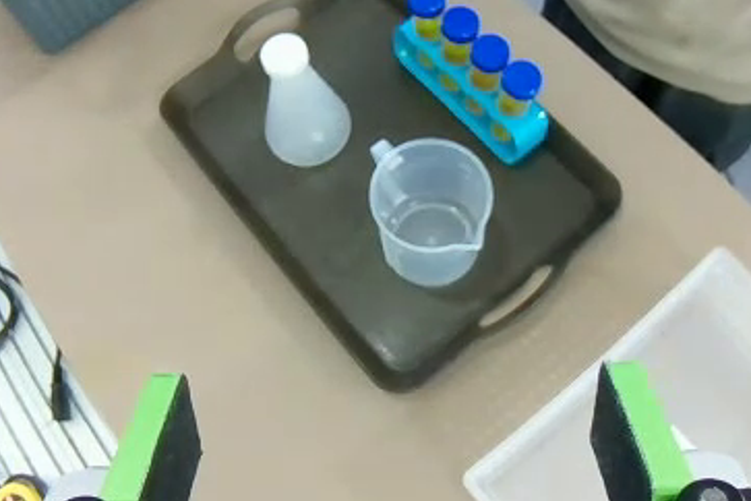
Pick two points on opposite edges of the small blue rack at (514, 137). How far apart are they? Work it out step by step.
Actual size ≈ 17.7 cm
Edges: (405, 20), (535, 148)
Size in the image = √((535 - 405)² + (148 - 20)²) = 182 px
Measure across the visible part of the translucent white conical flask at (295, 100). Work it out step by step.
Actual size ≈ 6.2 cm
Edges: (269, 102), (337, 97)
Size in the image = √((337 - 269)² + (102 - 97)²) = 68 px
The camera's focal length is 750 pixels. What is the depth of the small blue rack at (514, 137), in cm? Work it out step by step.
Depth = focal length · actual size / size in the image = 750 · 17.7 / 182 = 72.9 cm
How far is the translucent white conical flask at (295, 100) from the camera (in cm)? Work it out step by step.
Depth = focal length · actual size / size in the image = 750 · 6.2 / 68 = 68.4 cm
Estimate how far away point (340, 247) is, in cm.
68.5
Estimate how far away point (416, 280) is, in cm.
64.4
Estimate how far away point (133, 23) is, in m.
0.827
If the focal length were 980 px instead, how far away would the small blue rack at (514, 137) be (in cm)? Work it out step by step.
Depth = focal length · actual size / size in the image = 980 · 17.7 / 182 = 95.3 cm
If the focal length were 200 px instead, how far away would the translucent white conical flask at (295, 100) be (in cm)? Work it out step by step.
Depth = focal length · actual size / size in the image = 200 · 6.2 / 68 = 18.2 cm
